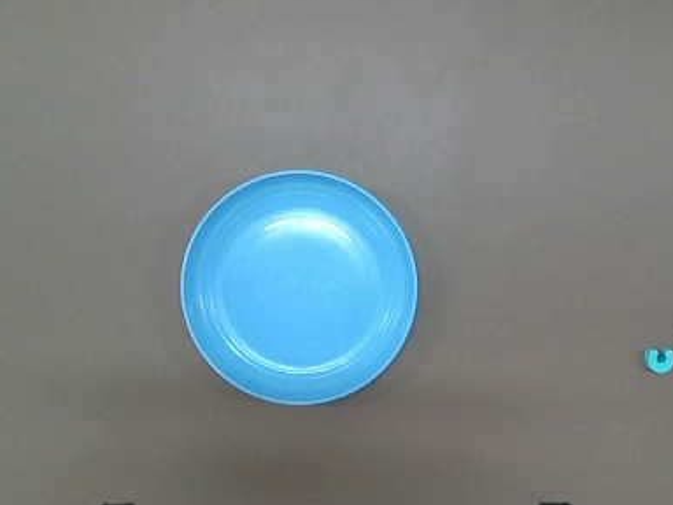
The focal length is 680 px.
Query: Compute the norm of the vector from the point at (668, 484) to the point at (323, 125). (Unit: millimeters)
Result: About 453 mm.
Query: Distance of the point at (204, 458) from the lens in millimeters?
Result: About 606 mm.
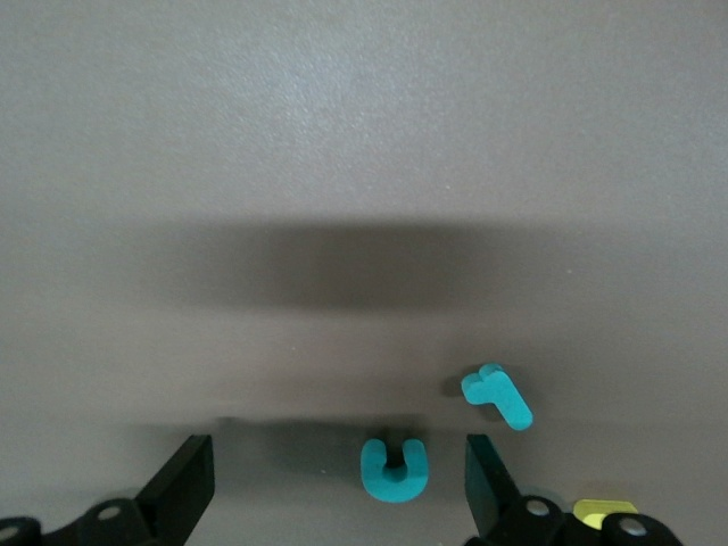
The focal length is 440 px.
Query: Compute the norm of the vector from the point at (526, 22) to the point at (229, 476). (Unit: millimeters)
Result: About 186 mm.
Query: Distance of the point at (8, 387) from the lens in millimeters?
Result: About 156 mm.
